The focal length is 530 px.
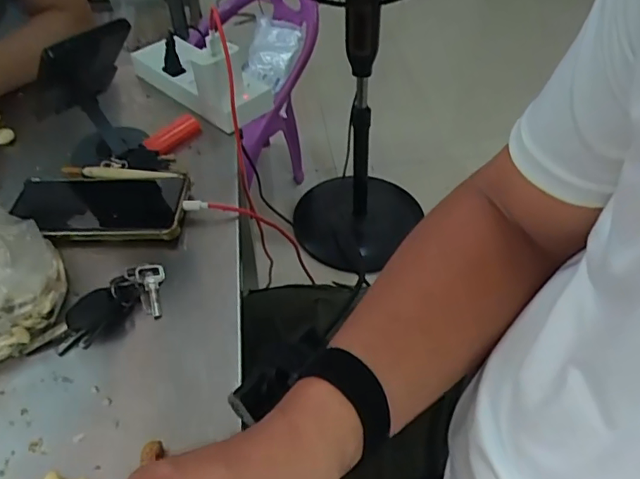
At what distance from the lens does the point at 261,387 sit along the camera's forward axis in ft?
1.082

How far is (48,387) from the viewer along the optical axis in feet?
1.282

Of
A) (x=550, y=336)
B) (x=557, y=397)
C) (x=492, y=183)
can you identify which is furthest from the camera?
(x=492, y=183)

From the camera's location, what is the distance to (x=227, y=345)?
0.415 m

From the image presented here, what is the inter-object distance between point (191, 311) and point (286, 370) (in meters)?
0.152

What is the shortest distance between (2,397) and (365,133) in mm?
1136

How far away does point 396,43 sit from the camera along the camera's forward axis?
114.0 centimetres

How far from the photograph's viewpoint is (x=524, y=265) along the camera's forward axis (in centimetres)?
34.1

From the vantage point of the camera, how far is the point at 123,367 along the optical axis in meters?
0.399

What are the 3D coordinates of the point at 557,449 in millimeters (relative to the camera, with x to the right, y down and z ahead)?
(112, 99, 250)

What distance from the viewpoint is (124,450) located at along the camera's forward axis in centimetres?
36.0

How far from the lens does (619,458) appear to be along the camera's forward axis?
0.220 m

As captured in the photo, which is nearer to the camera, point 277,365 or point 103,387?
point 277,365

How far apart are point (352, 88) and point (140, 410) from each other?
3.993 ft

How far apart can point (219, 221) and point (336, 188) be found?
44.83 inches

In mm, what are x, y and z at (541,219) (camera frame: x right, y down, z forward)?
(142, -13, 339)

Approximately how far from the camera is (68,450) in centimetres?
36.0

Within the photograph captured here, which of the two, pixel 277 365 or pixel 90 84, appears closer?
pixel 277 365

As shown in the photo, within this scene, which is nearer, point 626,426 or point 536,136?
point 626,426

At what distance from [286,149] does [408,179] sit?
40.9 cm

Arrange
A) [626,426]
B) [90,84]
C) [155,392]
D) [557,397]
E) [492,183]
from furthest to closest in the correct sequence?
[90,84]
[155,392]
[492,183]
[557,397]
[626,426]

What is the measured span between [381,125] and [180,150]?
93.6cm

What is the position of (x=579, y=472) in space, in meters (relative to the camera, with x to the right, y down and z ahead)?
(0.116, 0.104, 0.236)
